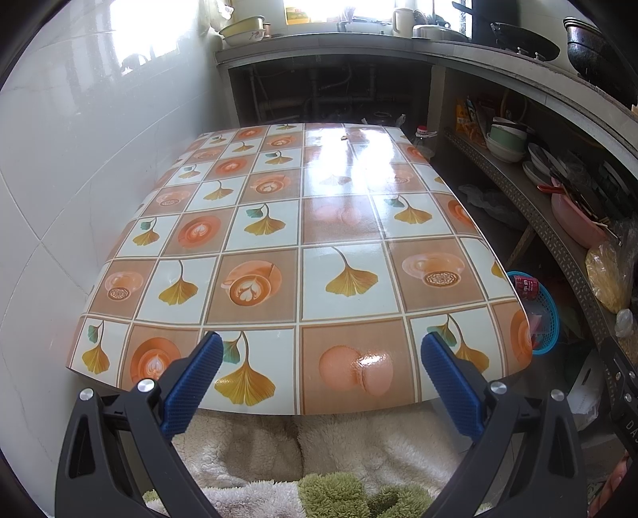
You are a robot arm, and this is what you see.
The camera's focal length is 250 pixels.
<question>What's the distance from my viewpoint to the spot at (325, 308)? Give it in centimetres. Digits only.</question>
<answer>22.2</answer>
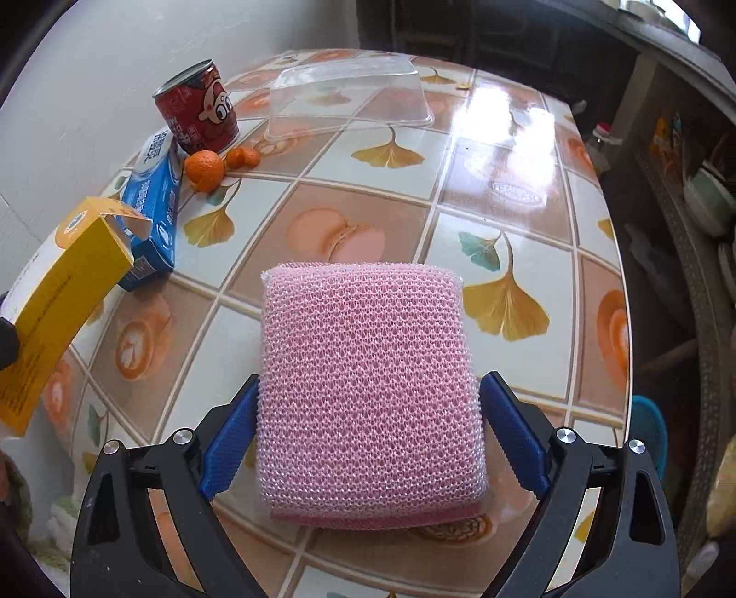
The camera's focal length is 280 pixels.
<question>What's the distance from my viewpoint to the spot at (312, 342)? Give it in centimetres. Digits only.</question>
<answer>9.9</answer>
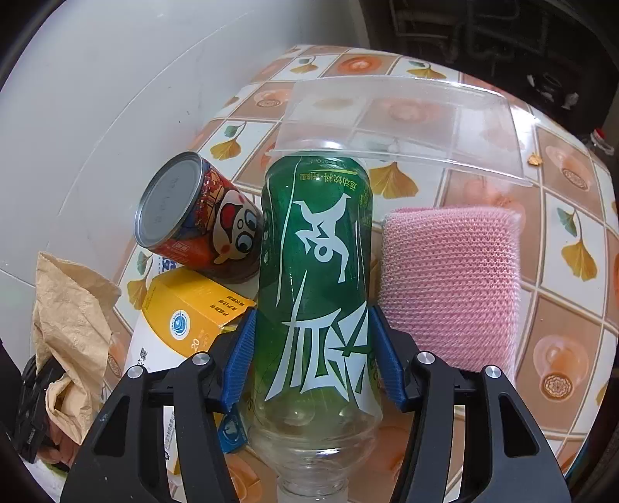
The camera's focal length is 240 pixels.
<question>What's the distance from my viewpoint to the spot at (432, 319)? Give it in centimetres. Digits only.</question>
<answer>10.5</answer>
